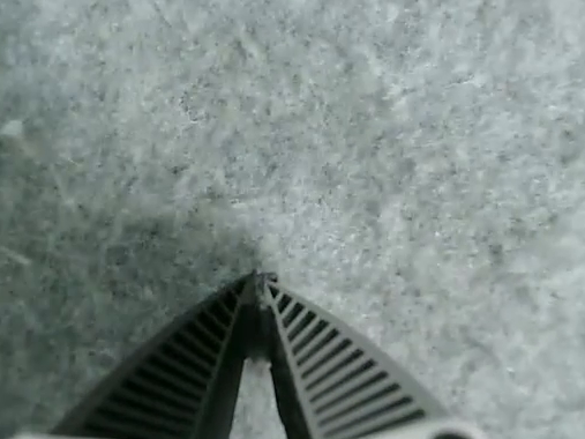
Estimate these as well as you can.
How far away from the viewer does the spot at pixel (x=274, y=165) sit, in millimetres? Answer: 137 millimetres.
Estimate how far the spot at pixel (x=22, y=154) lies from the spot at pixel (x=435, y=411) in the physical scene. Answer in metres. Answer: 0.121 metres.
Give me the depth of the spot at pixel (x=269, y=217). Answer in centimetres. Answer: 13.6 centimetres.
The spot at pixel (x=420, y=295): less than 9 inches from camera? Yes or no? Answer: Yes.
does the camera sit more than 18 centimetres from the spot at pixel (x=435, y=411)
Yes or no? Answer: No.
